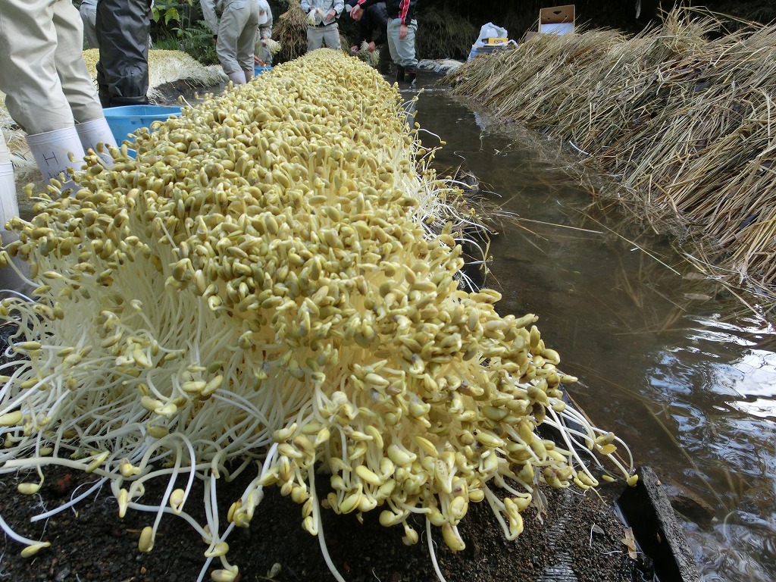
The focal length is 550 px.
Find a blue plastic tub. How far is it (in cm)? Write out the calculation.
Position in the image: (136, 118)
Opposite edges: (107, 124), (180, 107)
Span in pixels = sqrt((180 - 107)**2 + (124 - 107)**2) = 75 px
True span ~ 37.5 cm
Distance from the camera = focal length * true span / span in pixels = 550 * 37.5 / 75 = 275.0 cm
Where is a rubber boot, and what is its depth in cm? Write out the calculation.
Position in the image: (57, 154)
Opposite edges: (45, 132), (76, 188)
Span in pixels = sqrt((76 - 45)**2 + (188 - 132)**2) = 64 px
True span ~ 23.7 cm
Distance from the camera = focal length * true span / span in pixels = 550 * 23.7 / 64 = 203.7 cm
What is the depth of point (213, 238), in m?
1.135
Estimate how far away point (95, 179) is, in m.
1.327
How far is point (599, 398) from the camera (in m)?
1.695
